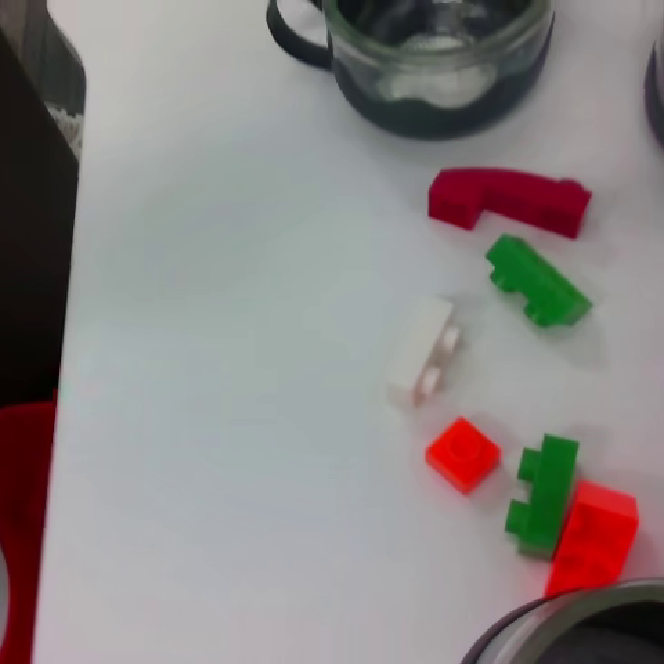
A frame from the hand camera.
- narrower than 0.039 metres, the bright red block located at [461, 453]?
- Yes.
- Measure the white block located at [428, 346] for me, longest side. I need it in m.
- 0.035 metres.
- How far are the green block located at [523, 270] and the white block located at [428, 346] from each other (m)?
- 0.038 metres.
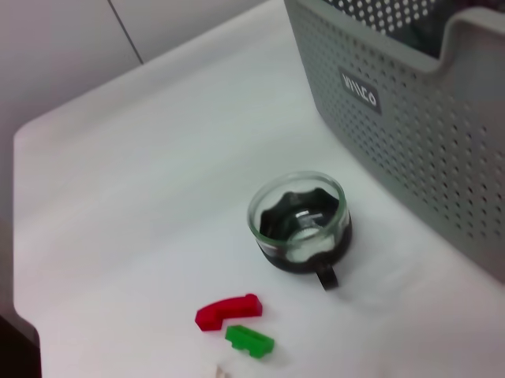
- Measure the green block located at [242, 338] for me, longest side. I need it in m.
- 0.034 metres.
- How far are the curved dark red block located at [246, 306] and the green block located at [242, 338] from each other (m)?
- 0.025 metres.
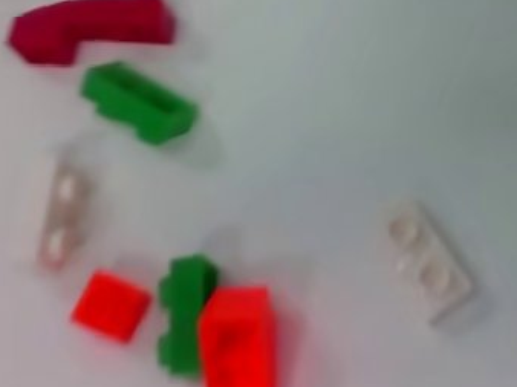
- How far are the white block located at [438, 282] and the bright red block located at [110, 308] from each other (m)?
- 0.092 metres.
